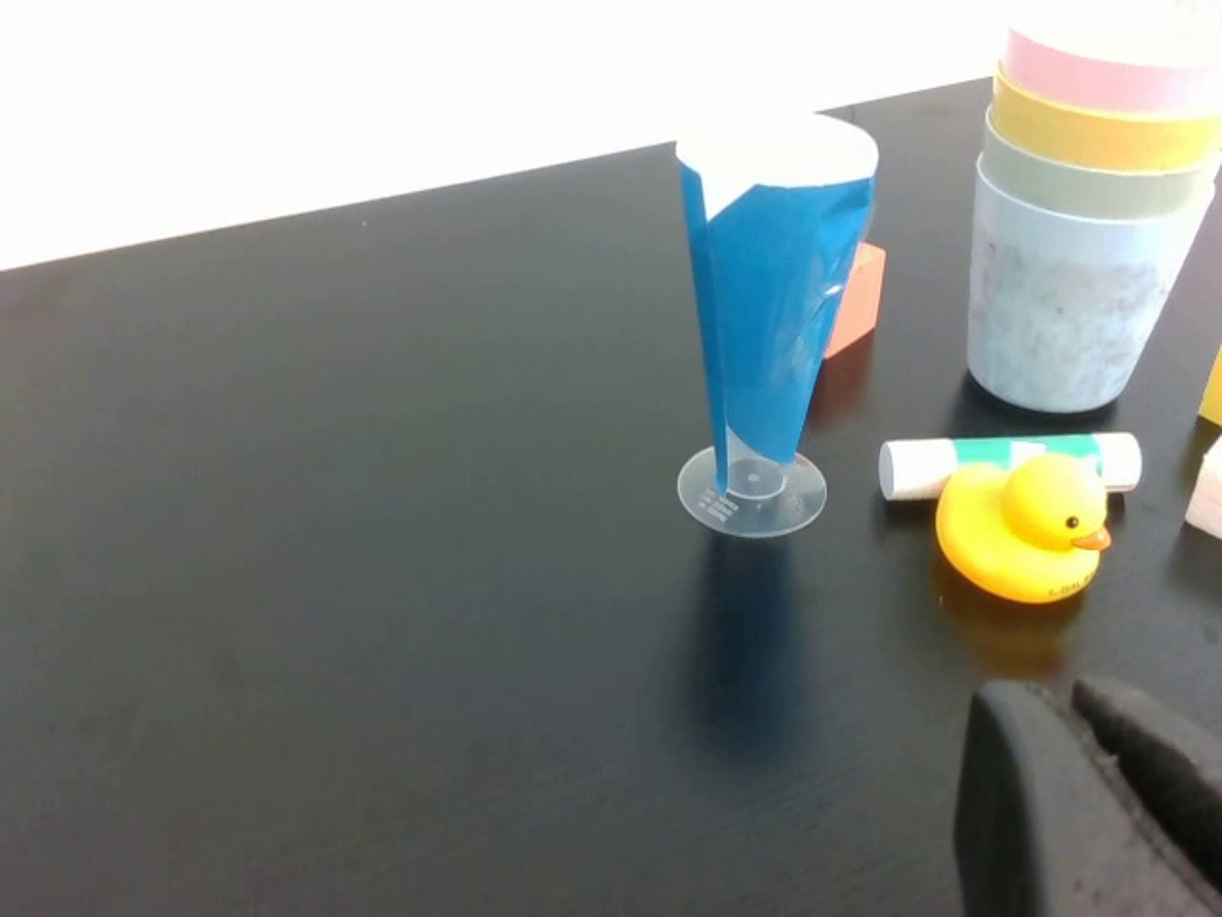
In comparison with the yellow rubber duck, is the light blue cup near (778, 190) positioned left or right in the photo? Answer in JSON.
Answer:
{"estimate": "left"}
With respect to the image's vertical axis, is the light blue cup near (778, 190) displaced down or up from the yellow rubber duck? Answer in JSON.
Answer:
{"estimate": "up"}
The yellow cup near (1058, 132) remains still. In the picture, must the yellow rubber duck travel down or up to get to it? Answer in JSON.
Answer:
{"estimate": "up"}
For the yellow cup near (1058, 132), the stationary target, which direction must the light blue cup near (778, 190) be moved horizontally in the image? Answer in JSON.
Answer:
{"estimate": "right"}
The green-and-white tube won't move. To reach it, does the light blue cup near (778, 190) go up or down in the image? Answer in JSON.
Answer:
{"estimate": "down"}
